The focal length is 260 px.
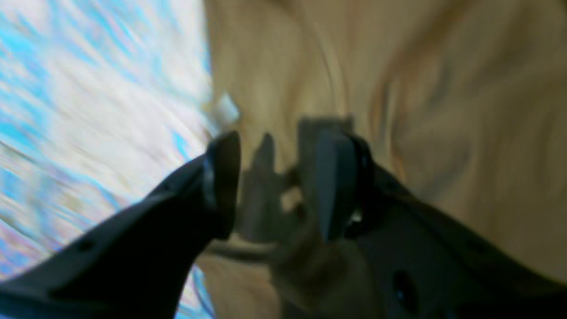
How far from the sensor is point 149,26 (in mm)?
196

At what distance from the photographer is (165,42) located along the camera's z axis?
7.72 inches

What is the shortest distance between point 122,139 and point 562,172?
12.86 inches

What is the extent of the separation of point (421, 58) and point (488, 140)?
7.1 centimetres

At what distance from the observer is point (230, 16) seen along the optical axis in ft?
0.601

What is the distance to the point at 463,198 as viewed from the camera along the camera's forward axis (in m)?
0.175

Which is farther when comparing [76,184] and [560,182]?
[76,184]

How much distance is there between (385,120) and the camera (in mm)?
178

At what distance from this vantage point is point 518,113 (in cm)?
16.2

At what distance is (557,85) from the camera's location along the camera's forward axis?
154 mm

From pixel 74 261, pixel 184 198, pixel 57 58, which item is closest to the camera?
pixel 74 261

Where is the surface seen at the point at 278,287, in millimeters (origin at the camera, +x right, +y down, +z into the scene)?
(-4, 108, 213)

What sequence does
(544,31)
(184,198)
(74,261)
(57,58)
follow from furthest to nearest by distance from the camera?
(57,58) → (544,31) → (184,198) → (74,261)

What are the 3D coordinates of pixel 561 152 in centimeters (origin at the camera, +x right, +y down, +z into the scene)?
(18.1, -0.4, 16.1)

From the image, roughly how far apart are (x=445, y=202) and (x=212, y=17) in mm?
212

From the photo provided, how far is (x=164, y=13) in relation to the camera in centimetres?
19.2

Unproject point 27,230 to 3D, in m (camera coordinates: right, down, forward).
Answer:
(-0.258, 0.072, 0.256)

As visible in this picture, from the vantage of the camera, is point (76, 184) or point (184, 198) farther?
point (76, 184)

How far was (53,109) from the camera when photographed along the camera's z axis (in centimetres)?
22.6

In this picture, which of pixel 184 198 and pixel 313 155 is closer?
pixel 184 198

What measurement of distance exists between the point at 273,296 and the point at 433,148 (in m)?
0.172

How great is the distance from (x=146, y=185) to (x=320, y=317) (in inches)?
7.28

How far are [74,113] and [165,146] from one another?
8.9 cm
